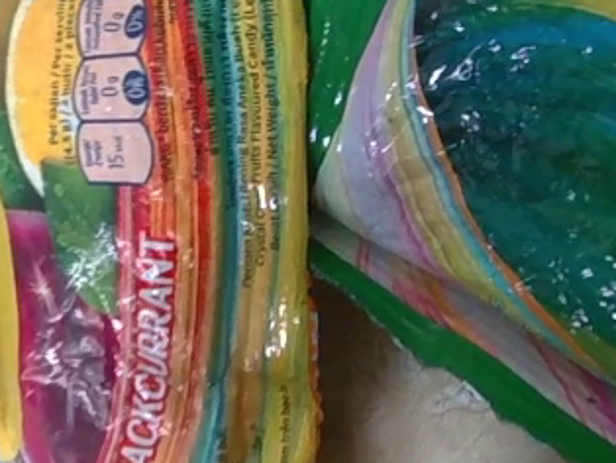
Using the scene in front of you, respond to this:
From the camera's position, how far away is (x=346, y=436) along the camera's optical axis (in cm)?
12.3

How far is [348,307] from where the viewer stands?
122 millimetres

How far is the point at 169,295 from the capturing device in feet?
0.333

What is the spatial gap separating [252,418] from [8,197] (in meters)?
0.050

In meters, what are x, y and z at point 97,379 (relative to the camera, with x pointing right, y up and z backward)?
(-0.030, -0.021, -0.108)

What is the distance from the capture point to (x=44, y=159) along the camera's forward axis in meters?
0.108

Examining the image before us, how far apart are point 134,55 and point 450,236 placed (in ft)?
0.150

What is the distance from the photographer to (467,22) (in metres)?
0.080

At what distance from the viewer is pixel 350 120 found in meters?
0.093

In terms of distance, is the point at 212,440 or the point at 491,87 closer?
the point at 491,87

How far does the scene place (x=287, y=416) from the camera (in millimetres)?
104

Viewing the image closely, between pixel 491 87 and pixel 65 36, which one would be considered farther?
pixel 65 36

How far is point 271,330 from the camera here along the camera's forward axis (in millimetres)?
101

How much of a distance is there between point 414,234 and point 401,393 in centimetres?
3.4

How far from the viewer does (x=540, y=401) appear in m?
0.089

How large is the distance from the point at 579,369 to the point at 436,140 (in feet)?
0.092

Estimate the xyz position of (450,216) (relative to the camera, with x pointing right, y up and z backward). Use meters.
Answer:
(0.015, 0.002, -0.088)

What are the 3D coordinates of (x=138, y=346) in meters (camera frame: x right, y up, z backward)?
(-0.023, -0.016, -0.104)

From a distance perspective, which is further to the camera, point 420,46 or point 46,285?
point 46,285
